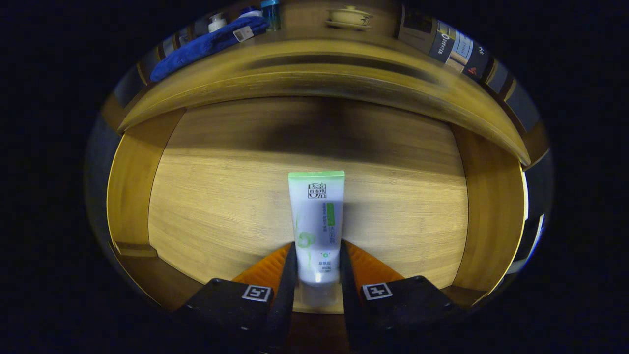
Operator: Between pixel (421, 223) and pixel (189, 239), what's the distance (centimeters)? Reply in plain English.
Robot: Pixel (421, 223) and pixel (189, 239) are 27.5 cm apart.
Operator: Distance of pixel (421, 223) from camera < 7.4 cm?
Robot: no
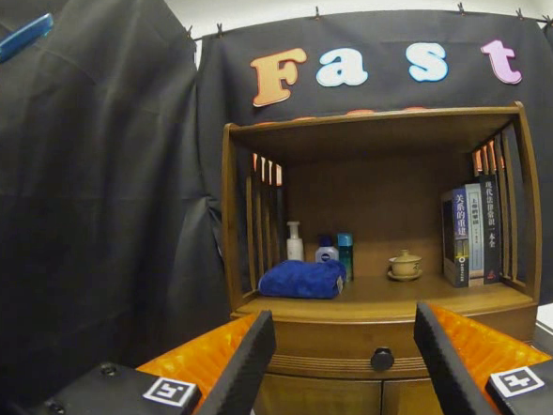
Operator: Between pixel (344, 146) and pixel (212, 217), what's the distance (centimeters)? Reply in plain English.
Robot: Pixel (344, 146) and pixel (212, 217) are 90.7 cm apart.
Operator: Distance of pixel (212, 217) from camera < 100 cm?
Robot: no
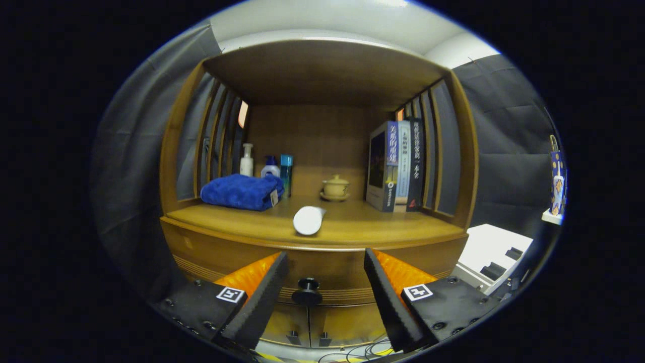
Operator: Between pixel (306, 82) and pixel (441, 146), what's the distance (centimeters)? Reply in plain English.
Robot: Pixel (306, 82) and pixel (441, 146) are 41.8 cm apart.
Operator: Distance of pixel (283, 223) from camera < 20 cm?
Robot: no
